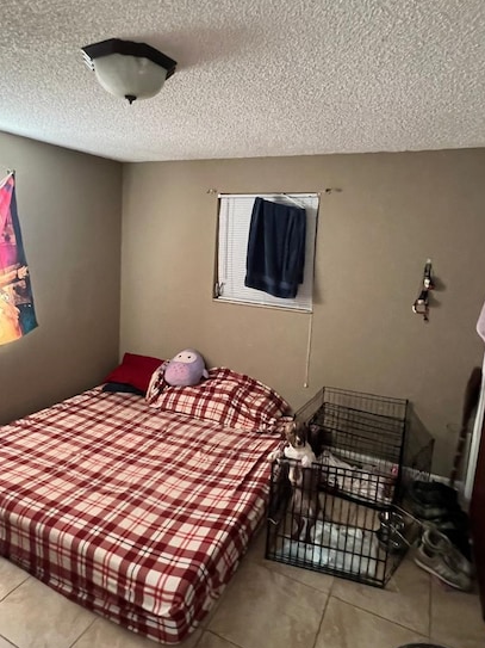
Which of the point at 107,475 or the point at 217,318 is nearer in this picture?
the point at 107,475

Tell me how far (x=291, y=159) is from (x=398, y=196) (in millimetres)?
844

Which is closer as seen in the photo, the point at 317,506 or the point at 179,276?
the point at 317,506

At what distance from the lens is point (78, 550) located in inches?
70.8

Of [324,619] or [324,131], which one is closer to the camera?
[324,619]

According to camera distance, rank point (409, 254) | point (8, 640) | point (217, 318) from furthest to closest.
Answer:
point (217, 318)
point (409, 254)
point (8, 640)

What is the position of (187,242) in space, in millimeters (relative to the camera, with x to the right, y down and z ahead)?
(-499, -745, 3388)

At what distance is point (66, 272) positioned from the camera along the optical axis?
125 inches

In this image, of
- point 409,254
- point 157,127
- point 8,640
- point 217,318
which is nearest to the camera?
point 8,640

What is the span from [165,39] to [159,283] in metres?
2.50

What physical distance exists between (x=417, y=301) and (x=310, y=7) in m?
2.11

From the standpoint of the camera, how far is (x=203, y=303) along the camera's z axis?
3.42m

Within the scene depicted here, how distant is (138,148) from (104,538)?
99.3 inches

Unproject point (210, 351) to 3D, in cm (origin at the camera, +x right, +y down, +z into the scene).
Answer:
(-30, 22, 346)

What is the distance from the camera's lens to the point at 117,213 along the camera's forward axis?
3.55 metres

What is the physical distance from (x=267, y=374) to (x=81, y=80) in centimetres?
242

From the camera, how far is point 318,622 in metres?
1.87

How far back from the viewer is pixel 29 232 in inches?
111

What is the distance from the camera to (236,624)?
72.1 inches

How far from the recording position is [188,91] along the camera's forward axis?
1.63 meters

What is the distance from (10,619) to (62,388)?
5.91ft

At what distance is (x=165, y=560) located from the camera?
174cm

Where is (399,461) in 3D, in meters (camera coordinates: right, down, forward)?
(1.04, 0.89, 2.72)
